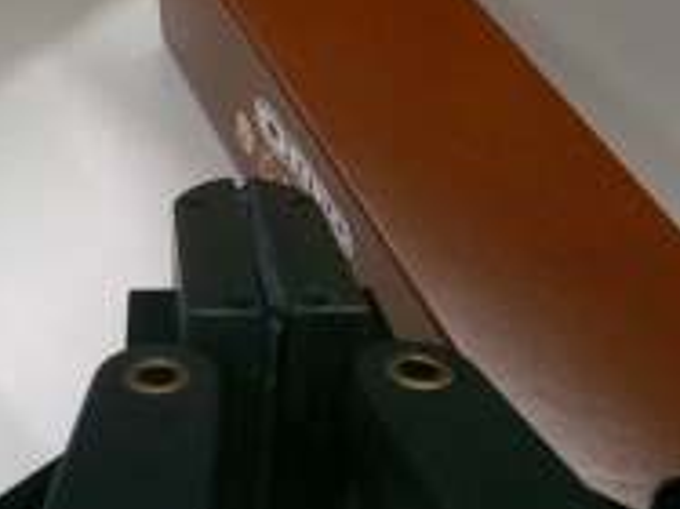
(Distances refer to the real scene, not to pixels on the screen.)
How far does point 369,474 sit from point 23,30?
179 mm

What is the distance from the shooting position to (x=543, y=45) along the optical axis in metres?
0.202

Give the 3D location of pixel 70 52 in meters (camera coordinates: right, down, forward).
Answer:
(-0.078, -0.059, 0.219)

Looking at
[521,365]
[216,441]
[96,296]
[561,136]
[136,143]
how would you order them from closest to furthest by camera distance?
[216,441] → [521,365] → [561,136] → [96,296] → [136,143]

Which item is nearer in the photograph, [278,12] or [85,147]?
[278,12]

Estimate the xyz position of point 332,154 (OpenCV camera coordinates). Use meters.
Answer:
(-0.002, -0.019, 0.154)

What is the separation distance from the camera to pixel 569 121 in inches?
6.49

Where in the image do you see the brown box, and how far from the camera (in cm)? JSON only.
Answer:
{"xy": [496, 198], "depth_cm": 15.4}

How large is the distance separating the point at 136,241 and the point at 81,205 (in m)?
0.018

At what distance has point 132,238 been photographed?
0.197 m

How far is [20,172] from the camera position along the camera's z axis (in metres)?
0.199

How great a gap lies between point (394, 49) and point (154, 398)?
0.117m

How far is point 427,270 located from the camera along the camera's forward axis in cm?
14.6

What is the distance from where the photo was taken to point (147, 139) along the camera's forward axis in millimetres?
211

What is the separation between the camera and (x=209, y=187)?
10.9 centimetres

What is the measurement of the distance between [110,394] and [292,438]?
0.021 m

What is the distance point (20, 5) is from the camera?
0.199 metres

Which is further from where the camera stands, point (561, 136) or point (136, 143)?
point (136, 143)
